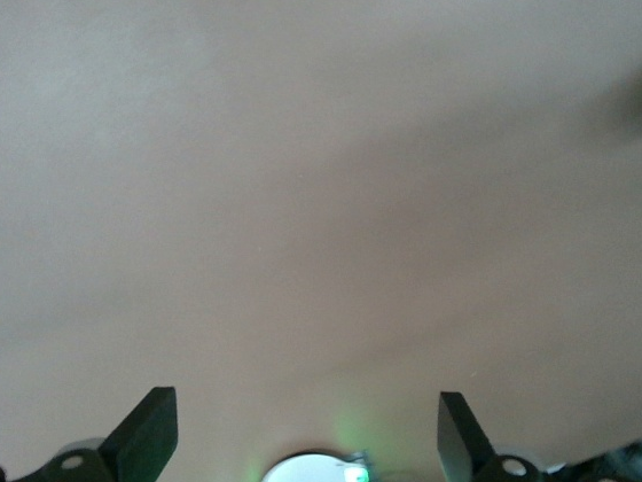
**Question:** Pick the nearer of the surface at (124, 472) and the surface at (352, 57).
**Answer:** the surface at (124, 472)

**Question:** Pick the nearer of the surface at (342, 113) and the surface at (548, 420).
**Answer:** the surface at (342, 113)

**Question:** Pick the nearer of the surface at (514, 458) and the surface at (475, 370).
**Answer:** the surface at (514, 458)

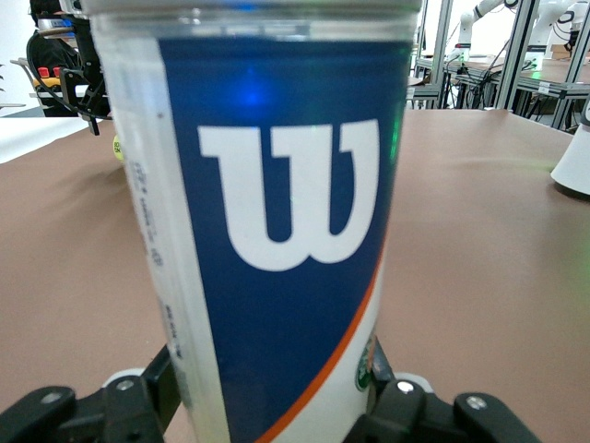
**Question:** Pick the nearer of the surface at (16, 311) and the surface at (446, 413).
**Answer:** the surface at (446, 413)

**Question:** Pick the nearer of the surface at (561, 390) and the surface at (371, 124).
**Answer:** the surface at (371, 124)

**Question:** Pick the nearer of the surface at (78, 211) and the surface at (141, 398).
**Answer:** the surface at (141, 398)

